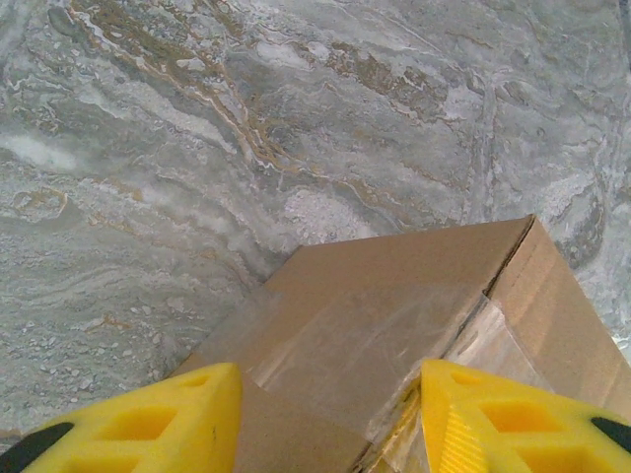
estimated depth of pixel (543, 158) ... 404 mm
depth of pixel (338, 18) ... 287 mm
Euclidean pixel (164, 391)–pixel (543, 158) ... 438 mm
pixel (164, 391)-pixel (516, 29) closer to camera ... pixel (164, 391)
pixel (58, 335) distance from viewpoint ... 191 mm
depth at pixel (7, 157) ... 186 mm
